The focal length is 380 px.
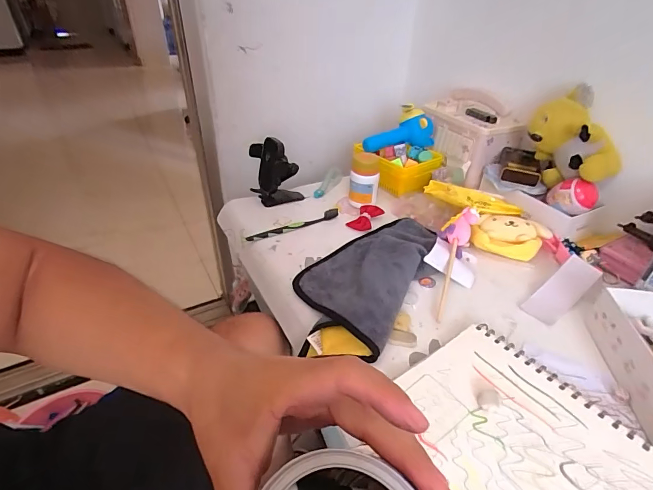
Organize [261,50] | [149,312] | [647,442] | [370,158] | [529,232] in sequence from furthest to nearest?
[261,50]
[370,158]
[529,232]
[647,442]
[149,312]

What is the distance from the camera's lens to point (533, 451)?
34.2 cm

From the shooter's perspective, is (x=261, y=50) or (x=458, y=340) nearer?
(x=458, y=340)

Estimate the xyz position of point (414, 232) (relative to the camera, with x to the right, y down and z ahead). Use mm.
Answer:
(147, -21, 624)

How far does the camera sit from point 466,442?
1.150ft

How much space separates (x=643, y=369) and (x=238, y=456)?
1.353 ft

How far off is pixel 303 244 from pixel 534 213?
14.89 inches

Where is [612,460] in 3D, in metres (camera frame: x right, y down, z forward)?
(0.252, 0.189, 0.333)

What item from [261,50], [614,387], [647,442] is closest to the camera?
[647,442]

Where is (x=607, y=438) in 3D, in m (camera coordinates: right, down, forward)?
(0.258, 0.177, 0.347)

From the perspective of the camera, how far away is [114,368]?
0.27 meters

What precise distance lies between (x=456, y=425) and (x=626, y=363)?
204 mm

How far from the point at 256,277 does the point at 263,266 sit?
0.02 m

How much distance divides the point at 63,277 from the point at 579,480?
0.46m

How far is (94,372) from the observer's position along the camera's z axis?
0.29 meters

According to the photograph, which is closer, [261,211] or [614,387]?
[614,387]

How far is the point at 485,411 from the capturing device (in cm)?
37.3

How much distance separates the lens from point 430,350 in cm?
44.3

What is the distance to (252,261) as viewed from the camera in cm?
59.8

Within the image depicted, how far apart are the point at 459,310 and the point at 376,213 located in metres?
0.24

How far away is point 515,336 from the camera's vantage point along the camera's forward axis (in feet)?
1.51

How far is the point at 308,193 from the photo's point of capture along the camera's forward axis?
731 millimetres

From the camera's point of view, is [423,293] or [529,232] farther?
[529,232]
